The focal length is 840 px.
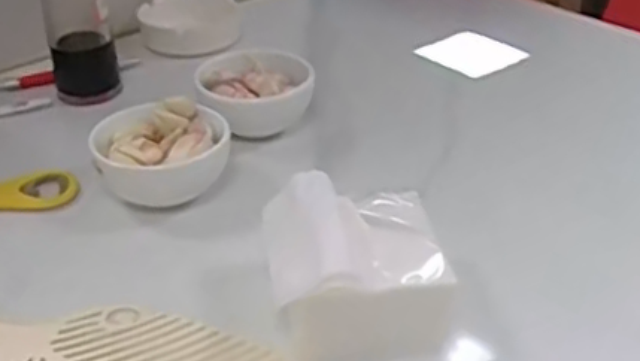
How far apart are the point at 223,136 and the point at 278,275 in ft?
0.552

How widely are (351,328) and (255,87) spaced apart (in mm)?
284

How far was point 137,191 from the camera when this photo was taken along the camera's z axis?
1.904 feet

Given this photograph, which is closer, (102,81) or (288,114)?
(288,114)

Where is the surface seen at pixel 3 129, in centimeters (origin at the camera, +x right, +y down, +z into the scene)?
(-27.5, -4.5, 72.5)

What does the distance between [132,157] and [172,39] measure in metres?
0.295

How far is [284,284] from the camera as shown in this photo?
455 mm

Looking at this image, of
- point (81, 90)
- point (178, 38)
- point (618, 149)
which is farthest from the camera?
point (178, 38)

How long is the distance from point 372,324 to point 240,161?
246 mm

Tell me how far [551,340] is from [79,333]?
0.272 meters

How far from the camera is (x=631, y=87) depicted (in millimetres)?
726

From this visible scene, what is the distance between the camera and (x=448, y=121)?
710 millimetres

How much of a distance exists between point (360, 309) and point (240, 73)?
0.990 feet

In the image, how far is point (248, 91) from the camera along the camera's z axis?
0.676 meters

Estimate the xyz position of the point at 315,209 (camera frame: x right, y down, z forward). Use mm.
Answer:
(-3, 17, 480)

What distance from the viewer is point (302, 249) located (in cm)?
46.1

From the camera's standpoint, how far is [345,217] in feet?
1.569

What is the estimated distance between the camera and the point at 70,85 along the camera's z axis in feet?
2.444

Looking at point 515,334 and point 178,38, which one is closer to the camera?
point 515,334

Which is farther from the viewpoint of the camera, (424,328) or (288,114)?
(288,114)

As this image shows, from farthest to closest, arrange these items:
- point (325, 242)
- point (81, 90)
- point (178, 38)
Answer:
1. point (178, 38)
2. point (81, 90)
3. point (325, 242)

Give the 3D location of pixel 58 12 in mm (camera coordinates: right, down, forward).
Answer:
(-225, -145, 722)

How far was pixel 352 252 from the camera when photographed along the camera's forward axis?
453 mm
